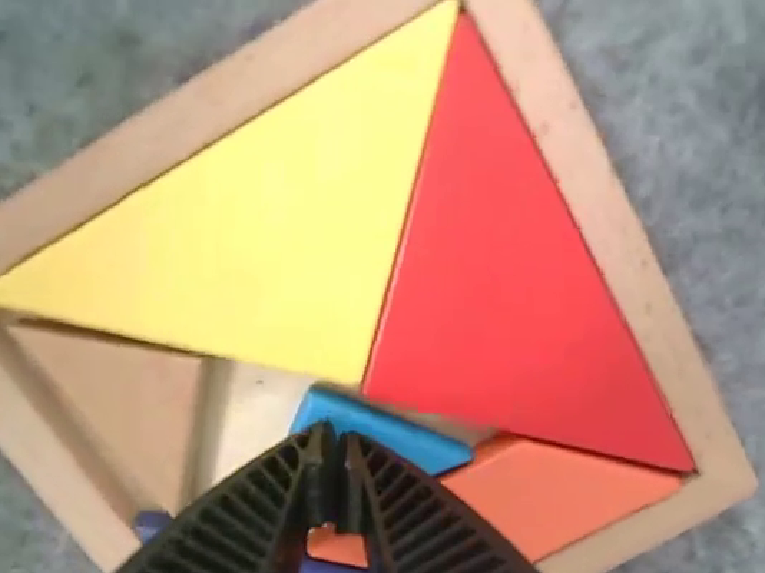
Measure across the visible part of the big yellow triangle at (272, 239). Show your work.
Actual size ≈ 4.9 cm
Opposite edges: (214, 144), (359, 379)
Size in the image = √((359 - 214)² + (379 - 144)²) = 276 px
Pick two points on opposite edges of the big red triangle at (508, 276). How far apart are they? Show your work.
Actual size ≈ 4.3 cm
Opposite edges: (374, 344), (583, 239)
Size in the image = √((583 - 374)² + (344 - 239)²) = 234 px
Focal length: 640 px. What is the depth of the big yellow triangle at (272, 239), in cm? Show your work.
Distance from the camera = focal length · actual size / size in the image = 640 · 4.9 / 276 = 11.4 cm
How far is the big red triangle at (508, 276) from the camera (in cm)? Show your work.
Distance from the camera = focal length · actual size / size in the image = 640 · 4.3 / 234 = 11.8 cm
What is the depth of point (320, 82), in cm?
11.0
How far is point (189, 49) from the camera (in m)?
0.113
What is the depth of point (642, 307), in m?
0.123
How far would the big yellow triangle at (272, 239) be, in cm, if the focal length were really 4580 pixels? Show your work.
Distance from the camera = focal length · actual size / size in the image = 4580 · 4.9 / 276 = 81.3 cm
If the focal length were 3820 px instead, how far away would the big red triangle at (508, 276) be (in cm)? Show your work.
Distance from the camera = focal length · actual size / size in the image = 3820 · 4.3 / 234 = 70.2 cm
